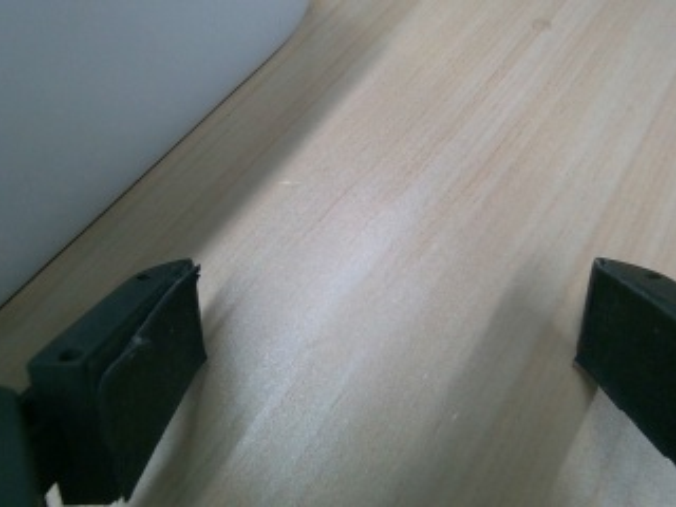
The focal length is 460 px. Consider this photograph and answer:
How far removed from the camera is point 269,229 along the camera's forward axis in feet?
0.372

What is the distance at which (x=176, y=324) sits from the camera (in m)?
0.078

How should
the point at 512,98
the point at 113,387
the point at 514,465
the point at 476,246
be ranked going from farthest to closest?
the point at 512,98 → the point at 476,246 → the point at 514,465 → the point at 113,387

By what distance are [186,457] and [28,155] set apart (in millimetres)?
66

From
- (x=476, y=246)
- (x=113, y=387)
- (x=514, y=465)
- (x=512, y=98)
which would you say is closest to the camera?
(x=113, y=387)

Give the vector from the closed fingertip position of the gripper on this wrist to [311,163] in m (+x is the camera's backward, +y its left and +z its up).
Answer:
(-0.010, 0.019, 0.030)

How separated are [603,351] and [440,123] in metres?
0.075

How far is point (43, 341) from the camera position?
0.331 ft

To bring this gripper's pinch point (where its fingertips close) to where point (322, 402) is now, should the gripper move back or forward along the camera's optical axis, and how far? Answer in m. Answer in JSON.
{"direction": "back", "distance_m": 0.017}

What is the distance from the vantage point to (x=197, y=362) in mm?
95

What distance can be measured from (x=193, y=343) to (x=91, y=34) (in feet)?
0.195

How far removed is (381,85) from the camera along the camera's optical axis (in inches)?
5.32

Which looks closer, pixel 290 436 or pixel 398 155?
pixel 290 436

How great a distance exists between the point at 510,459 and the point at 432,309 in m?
0.034

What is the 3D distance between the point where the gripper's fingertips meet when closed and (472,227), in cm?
2.5

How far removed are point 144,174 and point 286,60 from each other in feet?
0.181

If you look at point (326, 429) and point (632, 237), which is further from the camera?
point (632, 237)

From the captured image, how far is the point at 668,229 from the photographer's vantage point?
114mm

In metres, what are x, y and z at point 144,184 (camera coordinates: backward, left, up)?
(-0.119, 0.050, 0.018)

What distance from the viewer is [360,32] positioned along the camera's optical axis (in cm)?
14.5

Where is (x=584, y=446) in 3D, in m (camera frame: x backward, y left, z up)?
(-0.092, -0.050, -0.039)

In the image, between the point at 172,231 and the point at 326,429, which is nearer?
the point at 326,429

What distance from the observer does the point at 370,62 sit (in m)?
0.140

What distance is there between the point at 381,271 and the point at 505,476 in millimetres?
50

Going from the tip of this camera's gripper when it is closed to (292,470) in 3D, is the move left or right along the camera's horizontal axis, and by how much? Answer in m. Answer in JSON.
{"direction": "left", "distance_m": 0.021}

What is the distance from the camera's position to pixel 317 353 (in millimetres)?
100

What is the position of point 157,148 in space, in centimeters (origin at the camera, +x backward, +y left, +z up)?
(-11.8, 4.6, 2.7)
